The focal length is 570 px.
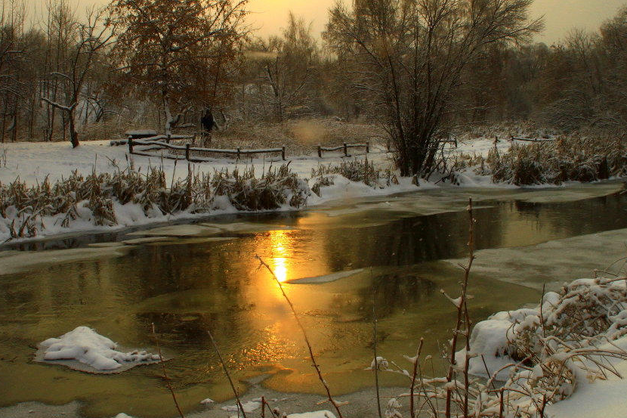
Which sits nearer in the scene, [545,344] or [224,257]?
[545,344]

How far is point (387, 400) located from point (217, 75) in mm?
26294

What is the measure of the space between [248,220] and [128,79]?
649 inches

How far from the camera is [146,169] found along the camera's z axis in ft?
71.3

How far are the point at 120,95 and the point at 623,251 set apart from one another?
24846mm

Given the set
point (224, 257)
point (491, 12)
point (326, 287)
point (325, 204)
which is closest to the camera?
point (326, 287)

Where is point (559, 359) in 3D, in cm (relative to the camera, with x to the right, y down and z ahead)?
(101, 62, 231)

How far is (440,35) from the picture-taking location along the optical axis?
20.1m

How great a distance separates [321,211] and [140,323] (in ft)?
29.6

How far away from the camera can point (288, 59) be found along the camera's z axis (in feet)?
176

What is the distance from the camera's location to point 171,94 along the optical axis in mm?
27341

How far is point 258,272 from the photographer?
8.54m

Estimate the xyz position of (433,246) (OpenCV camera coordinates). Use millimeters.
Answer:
(2173, 680, 10206)

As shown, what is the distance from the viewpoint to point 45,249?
35.0 feet

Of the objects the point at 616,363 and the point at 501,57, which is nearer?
the point at 616,363

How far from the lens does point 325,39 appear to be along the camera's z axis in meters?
26.6

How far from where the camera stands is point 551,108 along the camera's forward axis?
4457cm

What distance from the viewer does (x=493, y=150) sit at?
92.8 ft

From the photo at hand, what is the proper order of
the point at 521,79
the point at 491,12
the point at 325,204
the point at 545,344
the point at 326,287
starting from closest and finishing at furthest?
the point at 545,344, the point at 326,287, the point at 325,204, the point at 491,12, the point at 521,79

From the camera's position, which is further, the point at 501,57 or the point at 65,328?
the point at 501,57

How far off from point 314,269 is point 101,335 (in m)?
3.44

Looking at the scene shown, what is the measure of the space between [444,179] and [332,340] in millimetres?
16598

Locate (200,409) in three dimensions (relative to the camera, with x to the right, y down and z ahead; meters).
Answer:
(-0.82, 1.47, 4.23)
